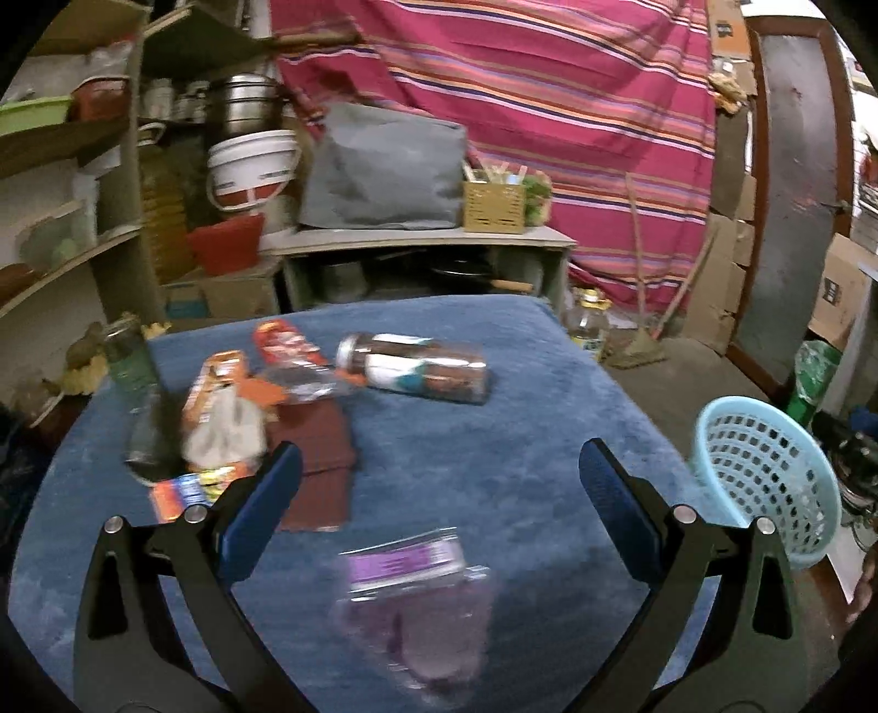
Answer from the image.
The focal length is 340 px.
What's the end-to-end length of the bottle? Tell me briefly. The longest side of the bottle is approximately 160mm.
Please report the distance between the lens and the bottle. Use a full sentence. The distance between the camera and the bottle comes out to 324mm.
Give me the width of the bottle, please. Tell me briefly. The real width of the bottle is roughly 59mm.
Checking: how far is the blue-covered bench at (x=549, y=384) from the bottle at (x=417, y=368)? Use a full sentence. A straight line from the blue-covered bench to the bottle would be 143mm long.
